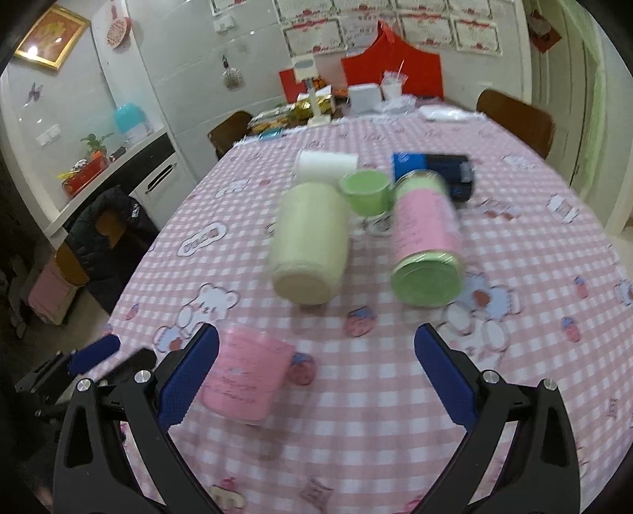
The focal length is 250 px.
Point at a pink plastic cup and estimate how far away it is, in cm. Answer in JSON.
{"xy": [247, 374], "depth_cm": 14.7}
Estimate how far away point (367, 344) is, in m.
0.197
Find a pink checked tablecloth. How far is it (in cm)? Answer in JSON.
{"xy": [396, 380], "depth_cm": 16.9}
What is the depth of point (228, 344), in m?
0.156
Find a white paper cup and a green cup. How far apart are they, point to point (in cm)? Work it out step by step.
White paper cup: pixel (325, 166), depth: about 33.1 cm
Green cup: pixel (366, 192), depth: about 27.8 cm
Gap in the image plane: about 7.0 cm
Depth gap = 33.1 - 27.8 = 5.3 cm
Total distance = sqrt(gap in the image plane^2 + depth gap^2) = sqrt(7.0^2 + 5.3^2) = 8.8 cm
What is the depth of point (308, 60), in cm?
53.6
